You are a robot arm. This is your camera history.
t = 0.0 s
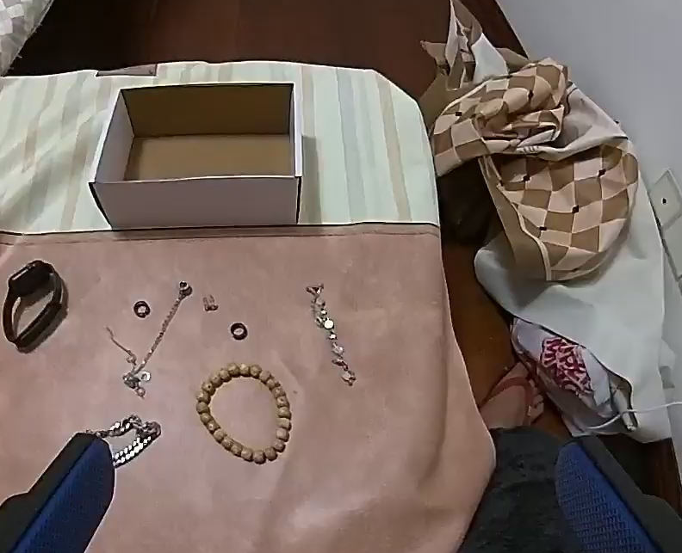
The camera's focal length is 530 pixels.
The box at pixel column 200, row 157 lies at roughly 0.510m from the camera.
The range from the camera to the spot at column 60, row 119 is 0.514m.
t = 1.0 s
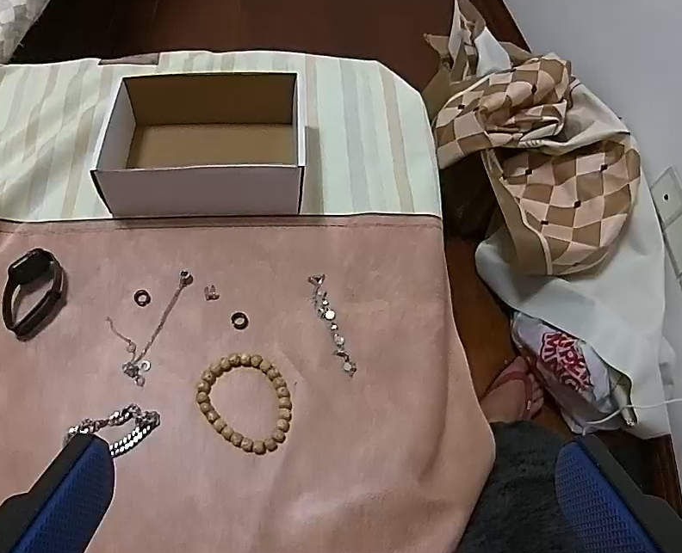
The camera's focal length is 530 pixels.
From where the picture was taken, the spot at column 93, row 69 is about 0.539m away.
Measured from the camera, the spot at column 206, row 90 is 0.480m away.
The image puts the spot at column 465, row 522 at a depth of 0.374m.
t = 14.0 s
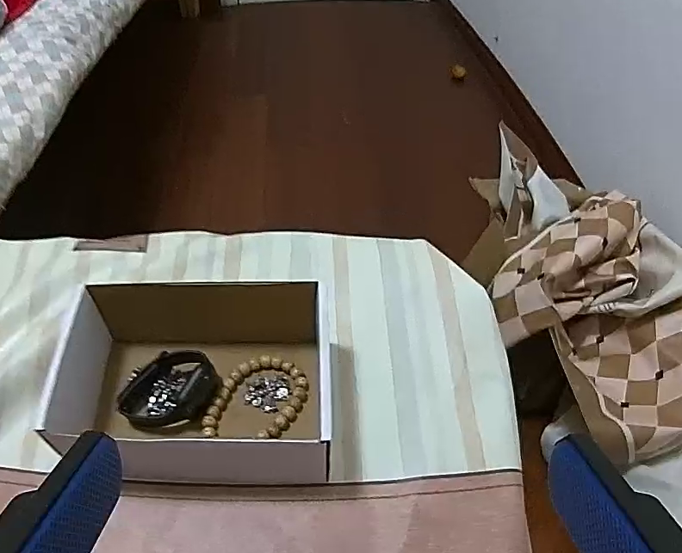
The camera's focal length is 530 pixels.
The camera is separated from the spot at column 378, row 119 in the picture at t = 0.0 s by 0.549m.
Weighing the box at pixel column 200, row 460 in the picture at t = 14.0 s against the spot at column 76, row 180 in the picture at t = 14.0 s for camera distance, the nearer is the box at pixel column 200, row 460 in the picture at t = 14.0 s.
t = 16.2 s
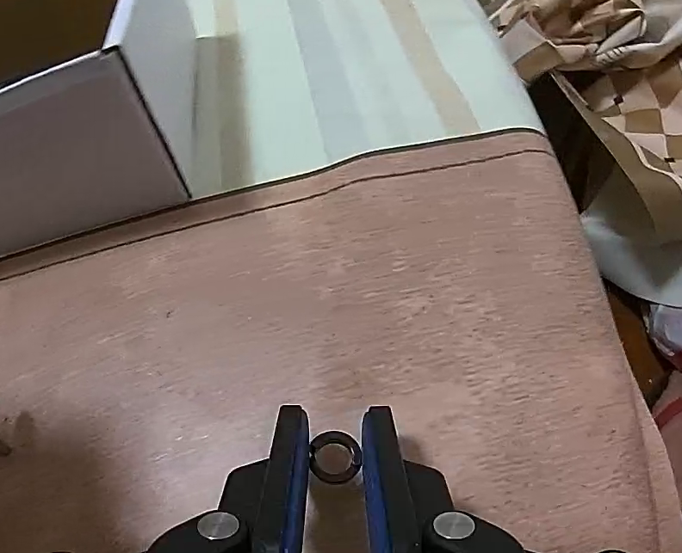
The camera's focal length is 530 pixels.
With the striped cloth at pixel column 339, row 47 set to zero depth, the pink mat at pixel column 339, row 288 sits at -0.062m.
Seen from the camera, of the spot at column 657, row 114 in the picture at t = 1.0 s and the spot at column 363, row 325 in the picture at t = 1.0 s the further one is the spot at column 657, row 114 in the picture at t = 1.0 s.
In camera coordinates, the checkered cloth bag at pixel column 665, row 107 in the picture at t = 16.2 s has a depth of 0.503m.
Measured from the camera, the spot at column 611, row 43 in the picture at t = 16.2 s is 0.503m away.
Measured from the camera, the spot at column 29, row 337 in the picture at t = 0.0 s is 0.397m away.
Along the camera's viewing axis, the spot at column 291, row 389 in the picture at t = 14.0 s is 0.376m out.
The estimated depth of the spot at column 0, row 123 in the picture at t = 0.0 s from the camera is 0.512m.
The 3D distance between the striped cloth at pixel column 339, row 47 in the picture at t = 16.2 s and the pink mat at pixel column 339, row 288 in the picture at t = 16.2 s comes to 0.123m.
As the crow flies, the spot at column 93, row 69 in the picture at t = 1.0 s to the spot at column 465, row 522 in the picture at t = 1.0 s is 0.602m.
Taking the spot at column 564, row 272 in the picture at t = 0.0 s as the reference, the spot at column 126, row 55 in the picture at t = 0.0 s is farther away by 0.426m.
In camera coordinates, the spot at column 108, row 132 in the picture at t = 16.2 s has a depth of 0.152m.
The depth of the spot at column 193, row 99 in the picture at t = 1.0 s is 0.490m.
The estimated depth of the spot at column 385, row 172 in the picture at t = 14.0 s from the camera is 1.285m.
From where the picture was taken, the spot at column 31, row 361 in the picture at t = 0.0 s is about 0.394m away.
